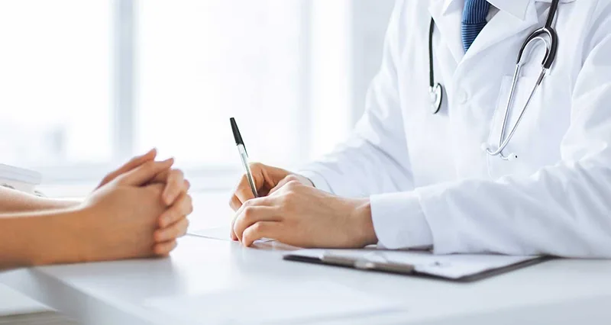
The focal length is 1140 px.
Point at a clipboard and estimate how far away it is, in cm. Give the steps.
Location: (412, 268)
Opposite edges: (283, 259), (549, 259)
Apparent size = 549 - 283 = 266 px
Actual size ≈ 29.4 cm
Depth = focal length * actual size / apparent size = 1140 * 29.4 / 266 = 126.0 cm
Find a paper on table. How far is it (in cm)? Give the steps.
Location: (425, 261)
Opposite edges: (292, 252), (537, 256)
Apparent size = sqrt((537 - 292)^2 + (256 - 252)^2) = 245 px
Actual size ≈ 28.1 cm
Depth = focal length * actual size / apparent size = 1140 * 28.1 / 245 = 130.8 cm
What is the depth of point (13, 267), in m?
1.307
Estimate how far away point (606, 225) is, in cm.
140.0
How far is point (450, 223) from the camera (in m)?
1.385
